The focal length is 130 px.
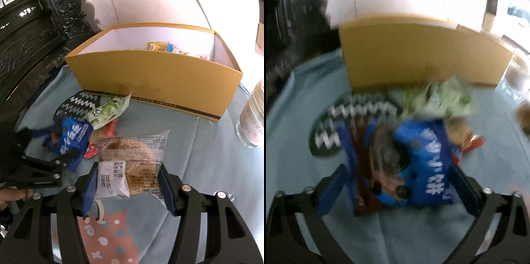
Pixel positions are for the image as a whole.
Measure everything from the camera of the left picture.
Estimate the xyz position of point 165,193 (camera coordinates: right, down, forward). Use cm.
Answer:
(2.5, 4.5, 8.1)

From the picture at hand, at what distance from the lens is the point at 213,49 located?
23.4 cm

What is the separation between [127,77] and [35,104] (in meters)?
0.326

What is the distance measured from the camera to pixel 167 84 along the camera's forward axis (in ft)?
0.596

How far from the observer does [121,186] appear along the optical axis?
0.094 m

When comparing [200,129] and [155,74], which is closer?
[155,74]

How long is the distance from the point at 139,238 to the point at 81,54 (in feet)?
1.034

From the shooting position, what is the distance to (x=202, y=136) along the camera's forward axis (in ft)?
0.625

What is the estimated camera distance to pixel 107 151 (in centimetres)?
10.8

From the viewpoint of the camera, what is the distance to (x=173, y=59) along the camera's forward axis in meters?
0.138

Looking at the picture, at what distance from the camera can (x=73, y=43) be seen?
36.1 cm

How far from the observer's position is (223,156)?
165mm

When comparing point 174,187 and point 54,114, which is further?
point 54,114

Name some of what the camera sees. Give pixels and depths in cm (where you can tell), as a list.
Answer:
- white date label (112, 179): 9.6 cm
- clear glass jar (261, 117)
- green-and-white snack packet (108, 109): 20.5 cm
- red-and-orange snack packet (108, 129): 20.3 cm
- pale blue tablecloth (201, 162): 17.0 cm

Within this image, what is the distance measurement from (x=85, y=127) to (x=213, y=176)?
0.224 meters

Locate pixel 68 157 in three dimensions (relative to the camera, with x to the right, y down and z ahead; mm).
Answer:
(-97, 38, 169)

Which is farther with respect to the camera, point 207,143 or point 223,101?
point 207,143

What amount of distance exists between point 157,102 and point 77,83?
254 mm
